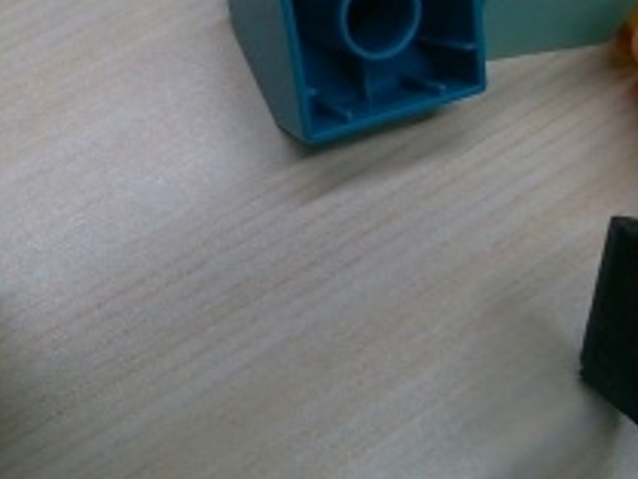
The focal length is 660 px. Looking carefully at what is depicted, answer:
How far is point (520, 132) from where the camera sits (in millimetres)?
119

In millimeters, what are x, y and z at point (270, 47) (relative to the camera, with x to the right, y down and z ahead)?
(-8, -30, 103)

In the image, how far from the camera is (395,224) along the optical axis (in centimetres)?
10.9

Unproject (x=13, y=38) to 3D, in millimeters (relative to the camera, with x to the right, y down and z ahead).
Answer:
(-56, -37, 113)

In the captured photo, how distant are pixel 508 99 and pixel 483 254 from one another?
0.03 metres

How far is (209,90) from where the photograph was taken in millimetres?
114

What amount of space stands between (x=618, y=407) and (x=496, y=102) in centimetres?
5.3

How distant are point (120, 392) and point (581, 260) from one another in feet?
0.24

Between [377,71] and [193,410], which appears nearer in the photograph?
[193,410]

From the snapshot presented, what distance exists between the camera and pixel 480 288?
106 mm

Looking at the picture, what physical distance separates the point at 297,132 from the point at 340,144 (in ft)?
0.04

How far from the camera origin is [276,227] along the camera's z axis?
0.346 ft

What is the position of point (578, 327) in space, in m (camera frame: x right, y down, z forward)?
(0.037, 0.013, 0.106)

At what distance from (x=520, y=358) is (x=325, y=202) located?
0.04 m

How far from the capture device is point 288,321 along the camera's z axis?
0.327 feet

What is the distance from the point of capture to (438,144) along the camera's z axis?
0.12 meters

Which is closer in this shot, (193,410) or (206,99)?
(193,410)

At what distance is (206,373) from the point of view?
9.5 centimetres

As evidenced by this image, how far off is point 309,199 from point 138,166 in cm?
2.9

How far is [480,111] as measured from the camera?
0.12m
